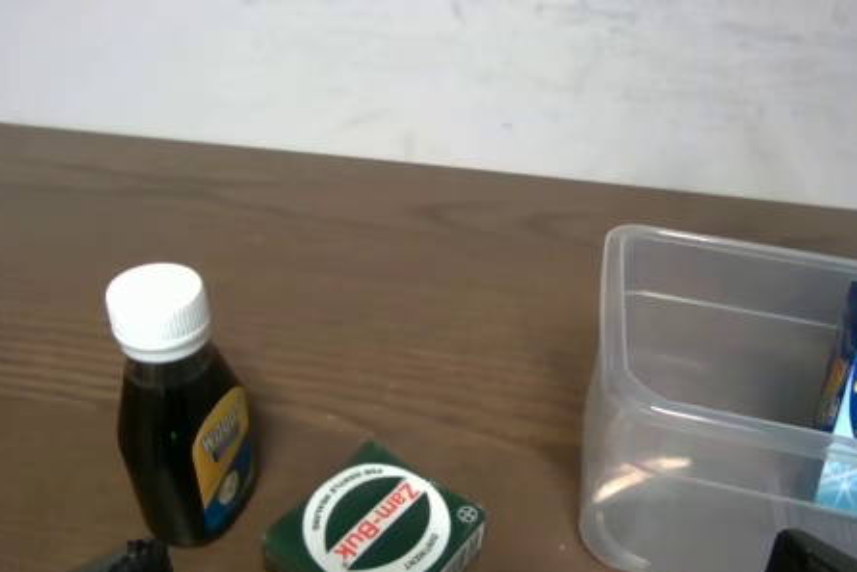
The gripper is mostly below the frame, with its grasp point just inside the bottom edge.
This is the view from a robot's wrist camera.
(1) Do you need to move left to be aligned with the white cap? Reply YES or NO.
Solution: YES
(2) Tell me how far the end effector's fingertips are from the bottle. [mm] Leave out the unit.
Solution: 152
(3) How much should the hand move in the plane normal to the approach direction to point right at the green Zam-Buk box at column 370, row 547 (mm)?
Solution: left by 31, down by 95
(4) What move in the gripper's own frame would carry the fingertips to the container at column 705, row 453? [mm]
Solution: right by 82, down by 47, forward by 96
